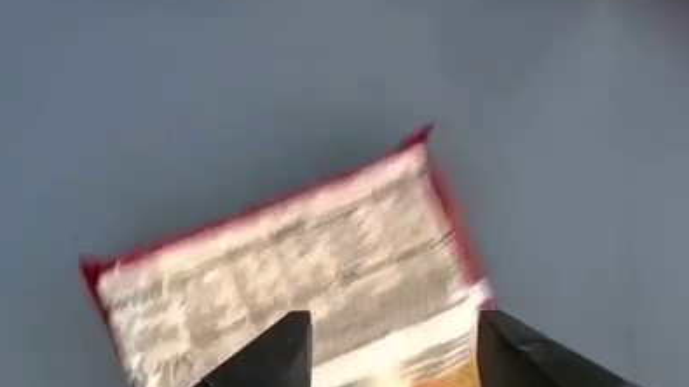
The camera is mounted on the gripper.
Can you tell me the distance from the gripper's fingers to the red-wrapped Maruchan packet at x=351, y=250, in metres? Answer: 0.084 m
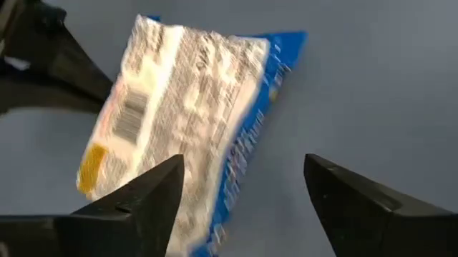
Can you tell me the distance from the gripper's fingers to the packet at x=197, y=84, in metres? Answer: 0.050 m
